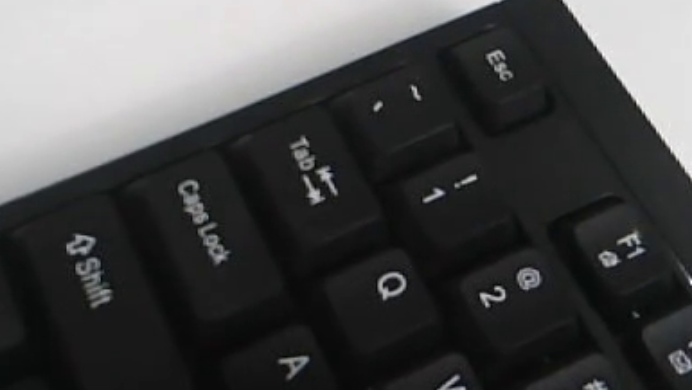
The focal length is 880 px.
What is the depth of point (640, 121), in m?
0.15
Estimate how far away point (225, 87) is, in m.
0.17
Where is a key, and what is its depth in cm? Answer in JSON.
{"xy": [110, 329], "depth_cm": 13.3}
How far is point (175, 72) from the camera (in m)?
0.17
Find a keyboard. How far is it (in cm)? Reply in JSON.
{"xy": [453, 225], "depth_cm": 14.1}
